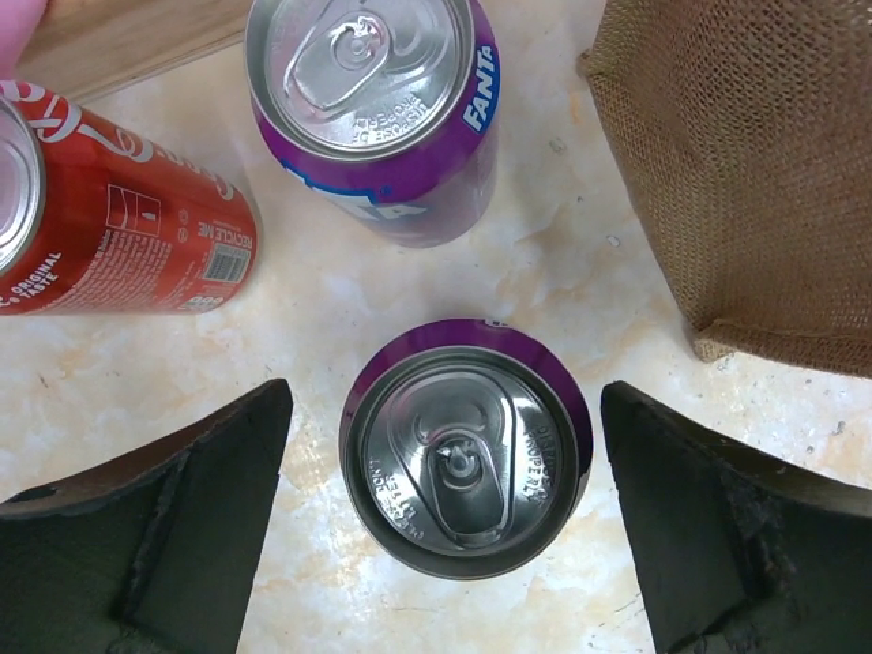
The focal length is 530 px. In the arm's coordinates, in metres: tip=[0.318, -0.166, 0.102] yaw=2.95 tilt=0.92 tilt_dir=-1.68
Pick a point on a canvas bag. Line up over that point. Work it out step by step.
Canvas bag: at (733, 102)
Where the gripper would land: (446, 396)
Offset right in the image ≈ 0.077 m
Offset up in the image ≈ 0.076 m
Image right, in the arm's axes = (cos(yaw), sin(yaw)) = (cos(2.95), sin(2.95)) = (-0.982, 0.190)
Image up, in the arm's axes = (-sin(yaw), cos(yaw)) = (-0.190, -0.982)
Move = offset right * image right + offset up * image up = 0.077 * (-0.982, 0.190) + 0.076 * (-0.190, -0.982) = (-0.090, -0.060) m
Target = tip + move = (0.318, -0.166) + (-0.090, -0.060) = (0.228, -0.226) m
Length of the move = sqrt((-0.090)^2 + (-0.060)^2) = 0.108 m
Lined up to begin with (within 0.02 m)? 0.108 >= 0.02, so no
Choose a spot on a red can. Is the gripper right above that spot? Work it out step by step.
Red can: at (116, 225)
Where the gripper would land: (446, 396)
Offset right in the image ≈ -0.091 m
Offset up in the image ≈ 0.048 m
Image right, in the arm's axes = (cos(yaw), sin(yaw)) = (cos(2.95), sin(2.95)) = (-0.982, 0.190)
Image up, in the arm's axes = (-sin(yaw), cos(yaw)) = (-0.190, -0.982)
Move = offset right * image right + offset up * image up = -0.091 * (-0.982, 0.190) + 0.048 * (-0.190, -0.982) = (0.080, -0.064) m
Target = tip + move = (0.318, -0.166) + (0.080, -0.064) = (0.398, -0.230) m
Length of the move = sqrt(0.080^2 + (-0.064)^2) = 0.102 m
Lined up (within 0.02 m)? 0.102 >= 0.02, so no
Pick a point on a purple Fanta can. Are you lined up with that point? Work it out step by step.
Purple Fanta can: at (376, 91)
Where the gripper would land: (446, 396)
Offset right in the image ≈ -0.012 m
Offset up in the image ≈ 0.072 m
Image right, in the arm's axes = (cos(yaw), sin(yaw)) = (cos(2.95), sin(2.95)) = (-0.982, 0.190)
Image up, in the arm's axes = (-sin(yaw), cos(yaw)) = (-0.190, -0.982)
Move = offset right * image right + offset up * image up = -0.012 * (-0.982, 0.190) + 0.072 * (-0.190, -0.982) = (-0.002, -0.073) m
Target = tip + move = (0.318, -0.166) + (-0.002, -0.073) = (0.316, -0.239) m
Length of the move = sqrt((-0.002)^2 + (-0.073)^2) = 0.073 m
Lined up (within 0.02 m)? 0.073 >= 0.02, so no
